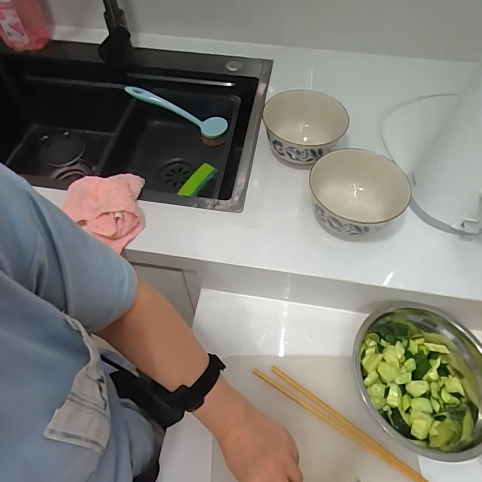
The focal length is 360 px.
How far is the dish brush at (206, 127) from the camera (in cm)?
82.4
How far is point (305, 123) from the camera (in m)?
0.572
